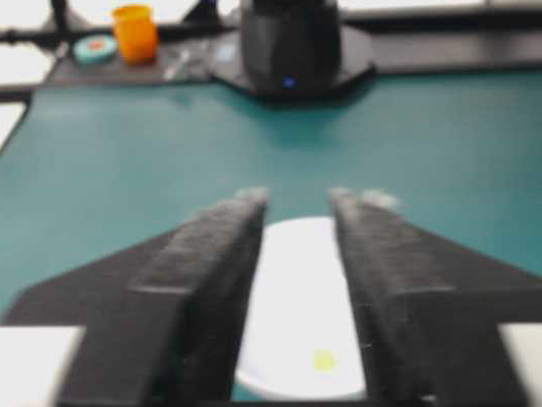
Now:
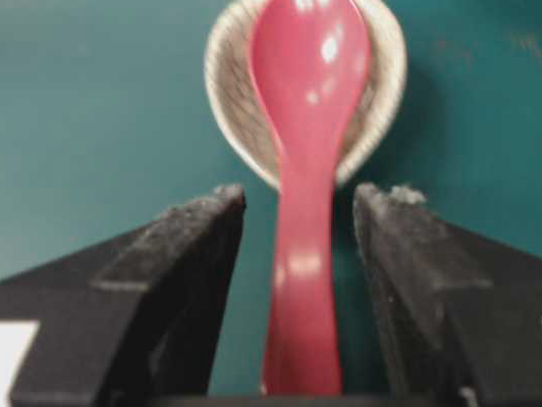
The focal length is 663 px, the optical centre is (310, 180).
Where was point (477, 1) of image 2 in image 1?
out of view
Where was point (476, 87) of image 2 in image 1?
out of view
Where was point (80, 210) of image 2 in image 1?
out of view
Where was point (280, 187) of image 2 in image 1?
out of view
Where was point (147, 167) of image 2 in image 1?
out of view
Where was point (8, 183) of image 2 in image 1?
out of view
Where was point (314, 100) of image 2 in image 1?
out of view
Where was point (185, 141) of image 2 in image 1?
out of view
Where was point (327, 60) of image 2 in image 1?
out of view
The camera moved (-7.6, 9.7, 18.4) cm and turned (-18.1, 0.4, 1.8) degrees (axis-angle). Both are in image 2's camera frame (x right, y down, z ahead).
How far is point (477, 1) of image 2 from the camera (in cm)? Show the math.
Match in image 1: out of view, so can't triangulate
Estimated depth ≈ 26.7 cm
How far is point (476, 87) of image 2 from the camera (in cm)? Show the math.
Match in image 1: out of view, so can't triangulate
Estimated depth ≈ 23.8 cm
